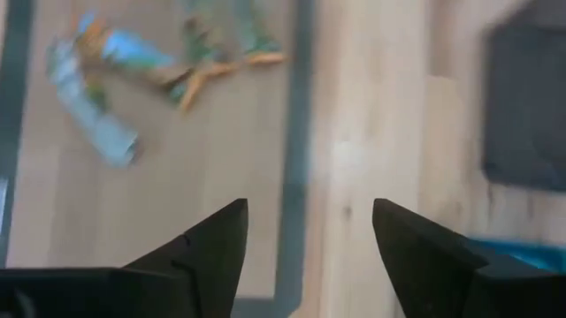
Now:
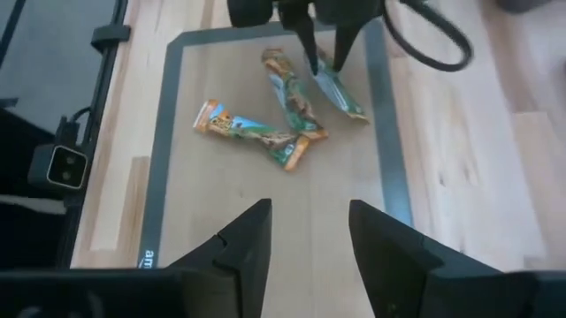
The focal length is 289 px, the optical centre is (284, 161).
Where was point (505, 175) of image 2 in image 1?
[405, 138]
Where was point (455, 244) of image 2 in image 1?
[344, 201]
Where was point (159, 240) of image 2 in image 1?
[15, 178]
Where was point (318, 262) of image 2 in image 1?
[207, 212]
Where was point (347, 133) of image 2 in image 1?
[255, 72]
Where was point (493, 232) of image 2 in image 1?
[381, 192]
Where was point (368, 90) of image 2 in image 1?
[287, 22]
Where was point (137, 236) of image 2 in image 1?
out of view
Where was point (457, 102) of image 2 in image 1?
[379, 53]
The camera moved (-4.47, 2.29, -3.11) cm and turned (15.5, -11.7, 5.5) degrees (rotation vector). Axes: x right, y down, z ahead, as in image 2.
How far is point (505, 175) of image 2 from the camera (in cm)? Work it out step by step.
In image 1: (405, 138)
Lens distortion: small
With the camera's turn undone = (405, 138) rotated by (-15.5, 11.7, -5.5) degrees = (485, 203)
Disparity in y = 203 - 175 = 28 px
Pixels from centre = 203 - 161 = 42 px
Depth = (focal length × move down - pixels from centre × move ahead) / disparity = (289 × 2.29 - 42 × (-3.11)) / 28 = (661.81 - (-130.62)) / 28 = 792.43 / 28 = 28.3 cm
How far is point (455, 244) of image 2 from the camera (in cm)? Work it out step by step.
In image 1: (344, 201)
Lens distortion: small
With the camera's turn undone = (344, 201) rotated by (-15.5, 11.7, -5.5) degrees = (426, 282)
Disparity in y = 282 - 244 = 38 px
Pixels from centre = 282 - 161 = 121 px
Depth = (focal length × move down - pixels from centre × move ahead) / disparity = (289 × 2.29 - 121 × (-3.11)) / 38 = (661.81 - (-376.31)) / 38 = 1038.12 / 38 = 27.3 cm
